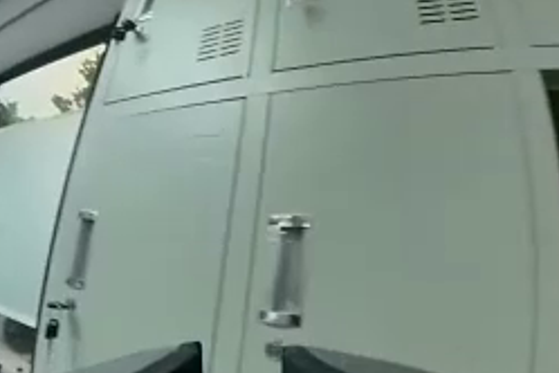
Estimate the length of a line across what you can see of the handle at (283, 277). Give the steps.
Actual size ≈ 11.0 cm
Endpoints: (280, 327), (288, 215)
Apparent size = sqrt((288 - 280)^2 + (327 - 215)^2) = 112 px
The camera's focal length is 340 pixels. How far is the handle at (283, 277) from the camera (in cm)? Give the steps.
Distance = focal length * actual size / apparent size = 340 * 11.0 / 112 = 33.4 cm
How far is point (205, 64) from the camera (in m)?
0.460
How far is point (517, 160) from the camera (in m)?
0.255
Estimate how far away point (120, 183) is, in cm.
45.8
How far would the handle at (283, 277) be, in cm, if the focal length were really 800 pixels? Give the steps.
Distance = focal length * actual size / apparent size = 800 * 11.0 / 112 = 78.6 cm
